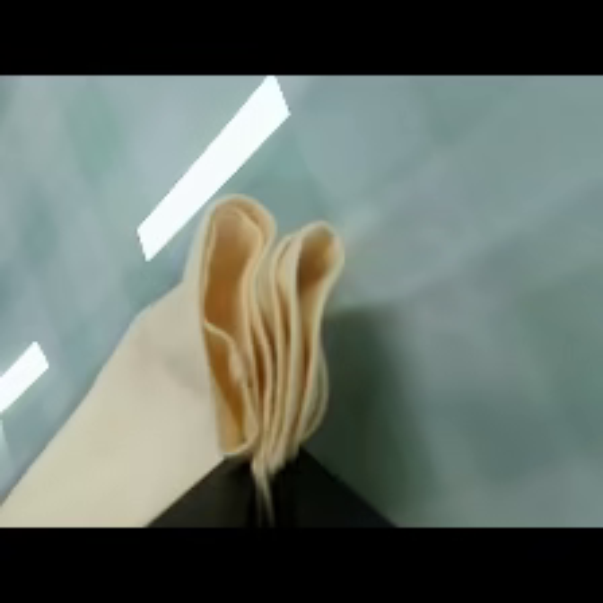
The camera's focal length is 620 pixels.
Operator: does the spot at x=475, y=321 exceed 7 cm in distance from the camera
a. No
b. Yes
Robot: b.
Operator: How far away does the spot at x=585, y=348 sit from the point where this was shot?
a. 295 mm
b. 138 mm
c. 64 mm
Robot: b.
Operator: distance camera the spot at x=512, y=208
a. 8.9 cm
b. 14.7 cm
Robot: b.
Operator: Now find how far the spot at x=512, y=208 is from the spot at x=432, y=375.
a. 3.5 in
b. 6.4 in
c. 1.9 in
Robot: c.
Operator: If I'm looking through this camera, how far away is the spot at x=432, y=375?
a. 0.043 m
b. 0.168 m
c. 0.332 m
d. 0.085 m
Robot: b.
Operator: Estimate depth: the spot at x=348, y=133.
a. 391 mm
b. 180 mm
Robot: b.
